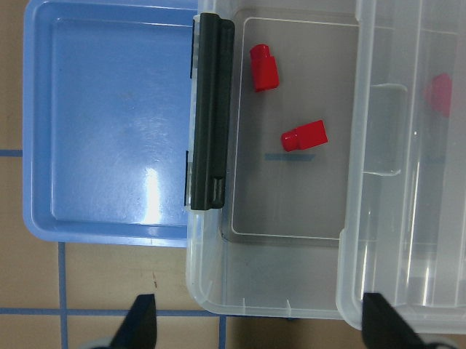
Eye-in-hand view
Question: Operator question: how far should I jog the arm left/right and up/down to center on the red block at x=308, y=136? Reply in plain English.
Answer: 8.5 cm right and 7.9 cm up in the tool frame.

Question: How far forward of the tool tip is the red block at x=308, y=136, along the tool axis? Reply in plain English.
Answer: The red block at x=308, y=136: 29.8 cm.

